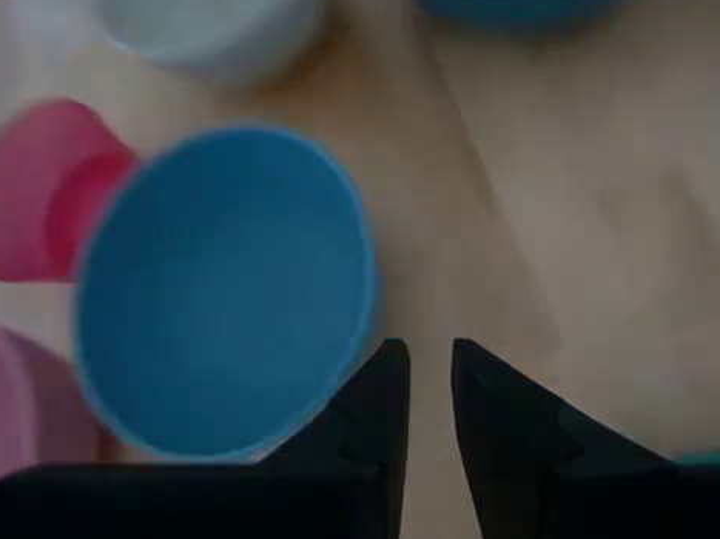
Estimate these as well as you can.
| farthest of the spot at (514, 508) and the spot at (586, 253) | The spot at (586, 253) |
| depth diff the spot at (677, 419) - the spot at (600, 435) | 14.7 centimeters |
| depth of the spot at (719, 97) | 23.4 centimeters |
| sensor-to-spot at (717, 361) distance | 20.9 centimeters |
| depth of the spot at (706, 425) | 20.5 centimeters |
| spatial distance the spot at (719, 97) to the spot at (514, 508) | 25.7 centimeters |
